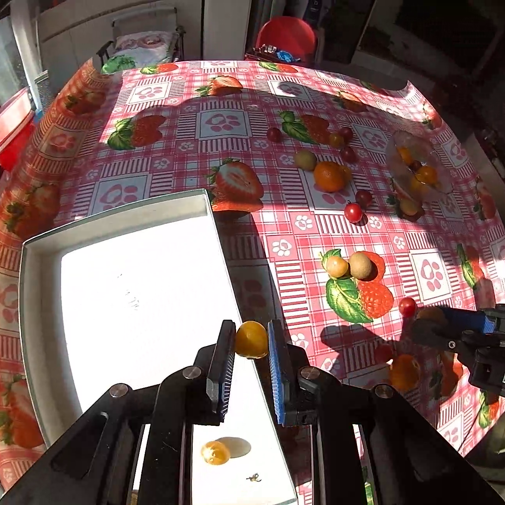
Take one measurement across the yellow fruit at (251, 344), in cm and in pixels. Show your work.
Physical size ≈ 1.9 cm
Edges: (251, 321), (251, 359)
Size in the image = 359 - 321 = 38 px
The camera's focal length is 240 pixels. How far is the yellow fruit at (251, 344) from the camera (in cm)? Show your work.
Distance = focal length · physical size / size in the image = 240 · 1.9 / 38 = 12.0 cm
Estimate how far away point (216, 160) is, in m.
0.267
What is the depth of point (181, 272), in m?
0.212
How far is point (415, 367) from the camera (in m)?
0.181
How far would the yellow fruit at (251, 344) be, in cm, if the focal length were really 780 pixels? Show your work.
Distance = focal length · physical size / size in the image = 780 · 1.9 / 38 = 39.0 cm
